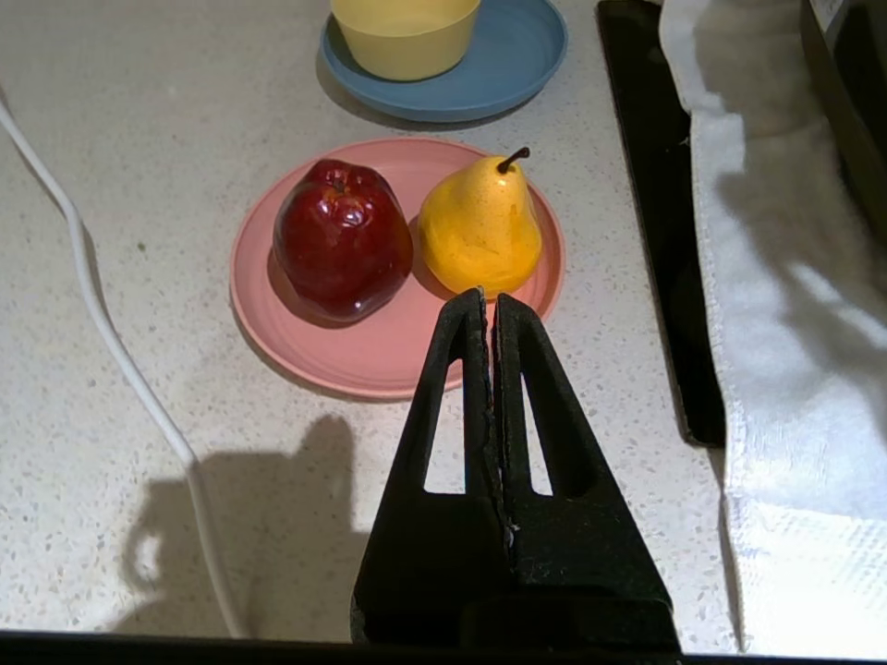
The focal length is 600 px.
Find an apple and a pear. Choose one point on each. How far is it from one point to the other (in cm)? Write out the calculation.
Apple: at (341, 232), depth ~ 30.3 cm
Pear: at (477, 220), depth ~ 31.8 cm
Offset in the image plane ~ 7.0 cm
Depth offset = 31.8 - 30.3 = 1.5 cm
Distance = sqrt(offset in the image plane**2 + depth offset**2) = sqrt(7.0**2 + 1.5**2) = 7.2 cm
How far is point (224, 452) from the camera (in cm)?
32.9
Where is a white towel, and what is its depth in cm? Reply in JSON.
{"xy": [867, 391], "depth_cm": 32.9}
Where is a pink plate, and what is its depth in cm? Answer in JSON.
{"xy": [361, 358], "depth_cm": 35.4}
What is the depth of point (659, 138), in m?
0.46
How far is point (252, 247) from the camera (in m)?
0.38
